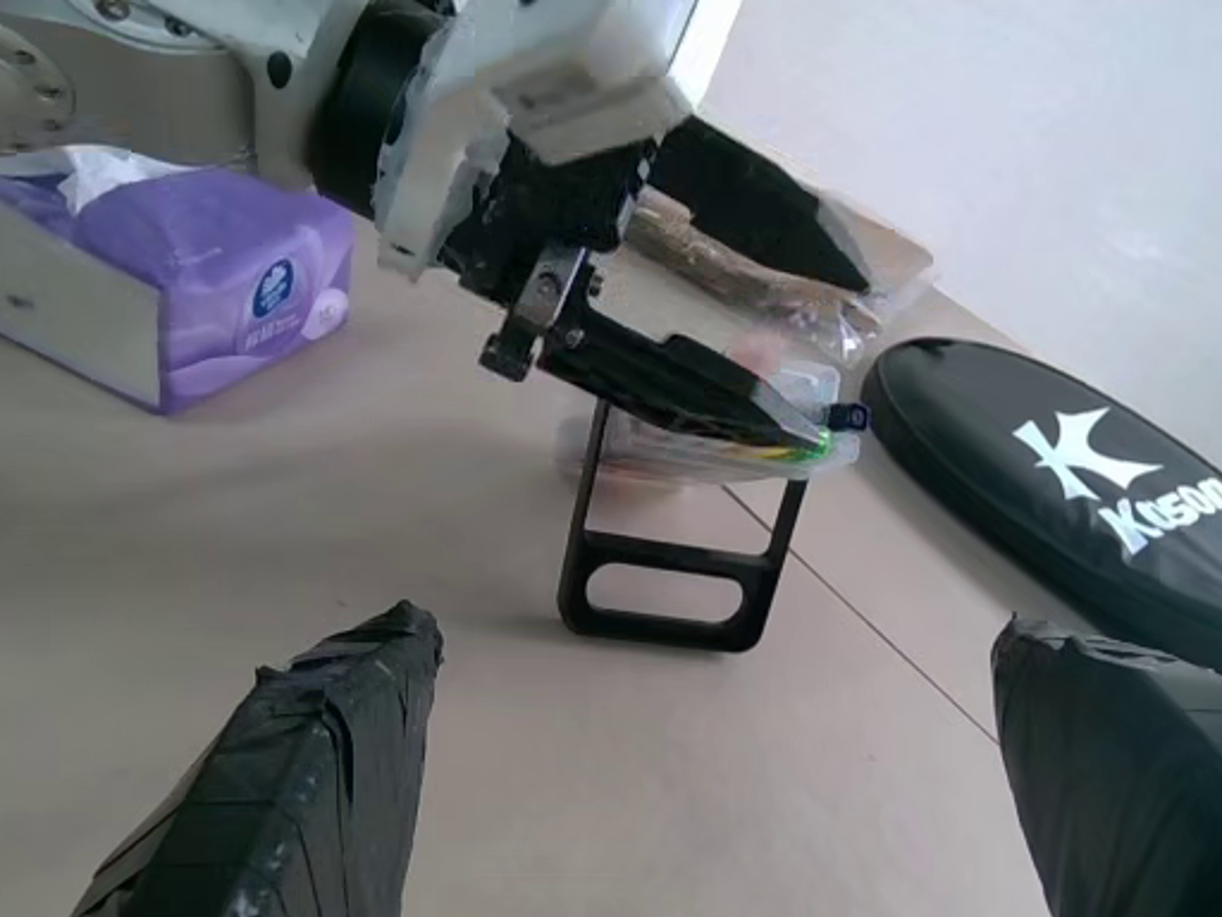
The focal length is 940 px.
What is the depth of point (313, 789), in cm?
6.6
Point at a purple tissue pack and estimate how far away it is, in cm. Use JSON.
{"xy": [168, 287], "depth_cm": 33.1}
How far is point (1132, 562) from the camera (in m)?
0.433
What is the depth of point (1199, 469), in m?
0.553
